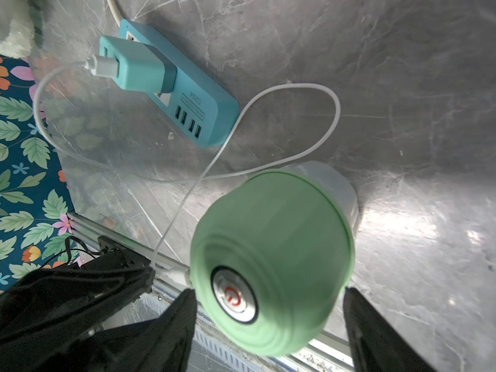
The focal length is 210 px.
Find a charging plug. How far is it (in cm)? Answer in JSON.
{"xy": [146, 70], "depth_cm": 17.6}
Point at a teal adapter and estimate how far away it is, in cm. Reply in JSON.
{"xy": [197, 104], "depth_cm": 19.4}
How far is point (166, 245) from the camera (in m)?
0.35
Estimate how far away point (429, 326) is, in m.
0.16
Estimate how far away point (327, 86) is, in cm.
15.8
